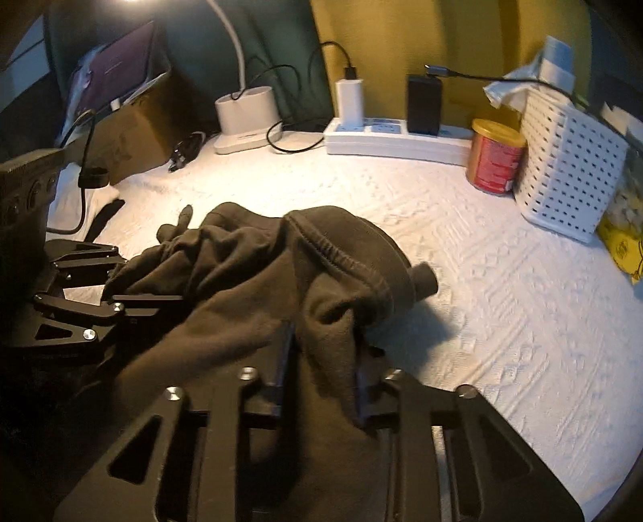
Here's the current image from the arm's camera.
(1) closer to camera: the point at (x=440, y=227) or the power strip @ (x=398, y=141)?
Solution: The point at (x=440, y=227).
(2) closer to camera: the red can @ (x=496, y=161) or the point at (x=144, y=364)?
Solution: The point at (x=144, y=364).
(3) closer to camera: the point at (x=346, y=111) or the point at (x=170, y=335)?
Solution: The point at (x=170, y=335).
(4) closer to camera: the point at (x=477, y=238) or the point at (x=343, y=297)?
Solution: The point at (x=343, y=297).
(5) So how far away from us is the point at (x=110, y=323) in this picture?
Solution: 9.9 cm.
